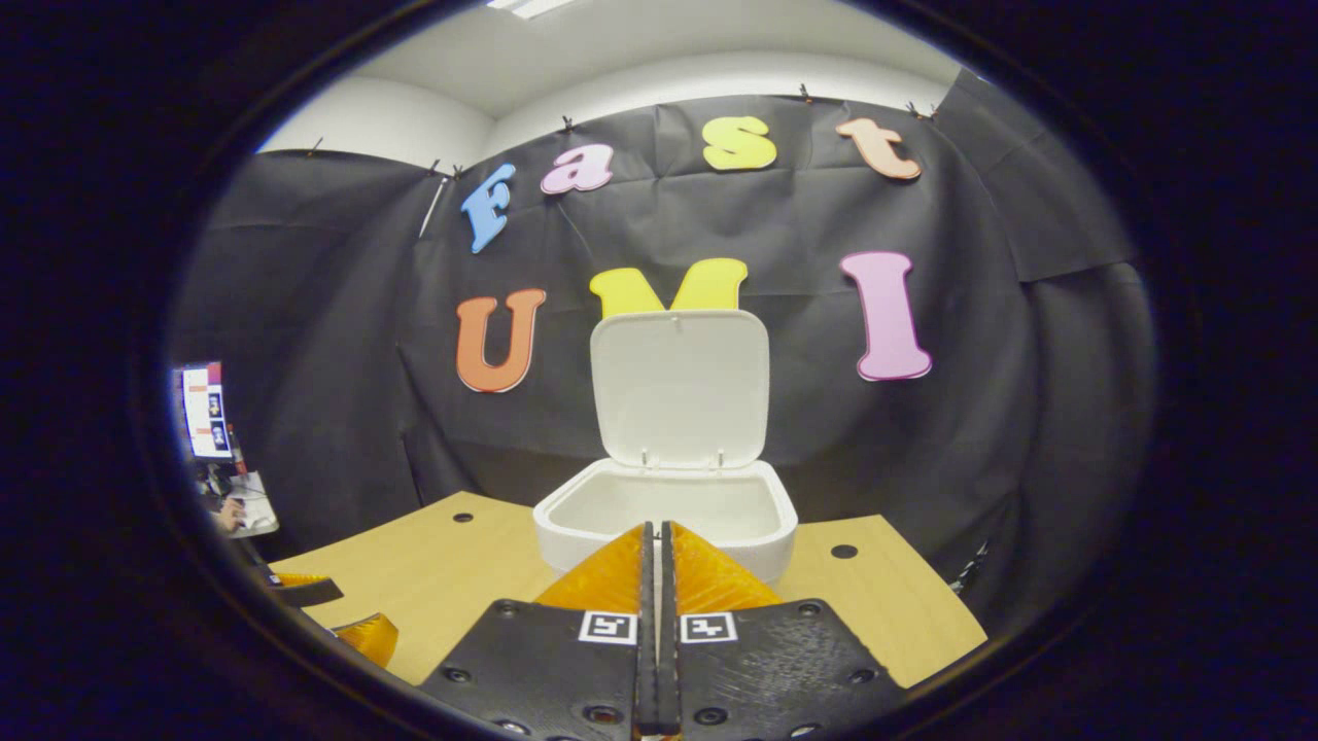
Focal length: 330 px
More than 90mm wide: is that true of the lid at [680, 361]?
Yes
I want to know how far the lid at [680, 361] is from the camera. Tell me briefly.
356mm from the camera.
